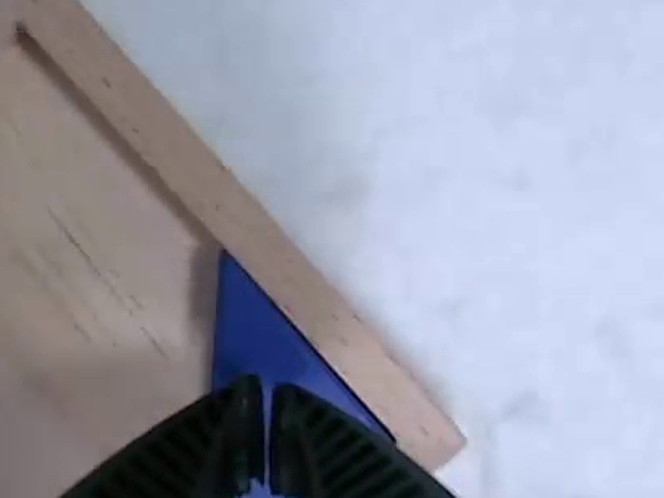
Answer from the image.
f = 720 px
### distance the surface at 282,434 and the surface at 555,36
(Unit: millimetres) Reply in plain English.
Taking depth into account, the surface at 282,434 and the surface at 555,36 are 95 mm apart.

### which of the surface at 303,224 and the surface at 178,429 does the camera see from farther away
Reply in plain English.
Between the surface at 303,224 and the surface at 178,429, the greater distance from the camera belongs to the surface at 303,224.

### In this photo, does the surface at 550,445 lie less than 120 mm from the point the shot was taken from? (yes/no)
no

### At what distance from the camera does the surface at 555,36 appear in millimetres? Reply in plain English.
The estimated depth of the surface at 555,36 from the camera is 149 mm.

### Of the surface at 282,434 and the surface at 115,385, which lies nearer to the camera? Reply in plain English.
Of the surface at 282,434 and the surface at 115,385, the camera is closer to the surface at 282,434.

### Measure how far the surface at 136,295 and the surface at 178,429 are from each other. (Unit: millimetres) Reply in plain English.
Taking depth into account, the surface at 136,295 and the surface at 178,429 are 45 mm apart.

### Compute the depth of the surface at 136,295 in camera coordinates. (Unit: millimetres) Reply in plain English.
The surface at 136,295 lies at roughly 148 mm from the camera.

